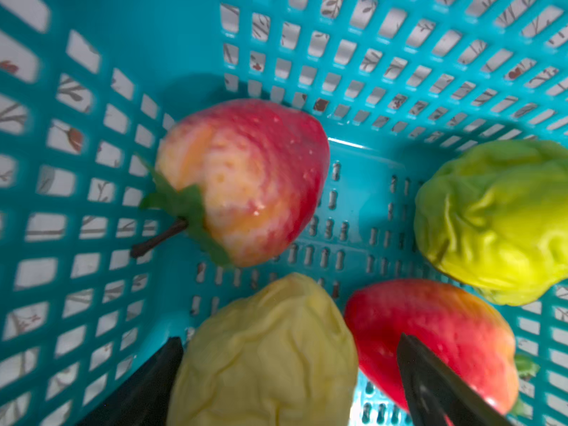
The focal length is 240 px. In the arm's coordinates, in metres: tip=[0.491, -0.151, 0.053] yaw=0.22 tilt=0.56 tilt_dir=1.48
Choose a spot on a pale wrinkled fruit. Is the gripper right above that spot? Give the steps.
Pale wrinkled fruit: pixel (268, 367)
Going straight down, the gripper lands at: (289, 351)
Error right in the picture ≈ -0.011 m
Error up in the picture ≈ 0.010 m, ignoring height (the point only appears below the landing spot because of the viewpoint)
Picture right, in the arm's axes = (cos(yaw), sin(yaw)) = (cos(0.22), sin(0.22)) = (0.976, 0.218)
Picture up, in the arm's axes = (-sin(yaw), cos(yaw)) = (-0.218, 0.976)
Move = error right × picture right + error up × picture up = -0.011 × (0.976, 0.218) + 0.010 × (-0.218, 0.976) = (-0.013, 0.007) m
New position = tip + move = (0.491, -0.151) + (-0.013, 0.007) = (0.478, -0.144) m
Distance to move = √((-0.013)² + 0.007²) = 0.015 m
Lined up (within 0.02 m)? 0.015 < 0.02, so yes
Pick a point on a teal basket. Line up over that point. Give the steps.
Teal basket: pixel (422, 78)
Going straight down, the gripper lands at: (289, 351)
Error right in the picture ≈ 0.051 m
Error up in the picture ≈ 0.101 m
Picture right, in the arm's axes = (cos(yaw), sin(yaw)) = (cos(0.22), sin(0.22)) = (0.976, 0.218)
Picture up, in the arm's axes = (-sin(yaw), cos(yaw)) = (-0.218, 0.976)
Move = error right × picture right + error up × picture up = 0.051 × (0.976, 0.218) + 0.101 × (-0.218, 0.976) = (0.028, 0.110) m
New position = tip + move = (0.491, -0.151) + (0.028, 0.110) = (0.519, -0.041) m
Distance to move = √(0.028² + 0.110²) = 0.114 m
Lined up before the move (within 0.02 m)? 0.114 ≥ 0.02, so no
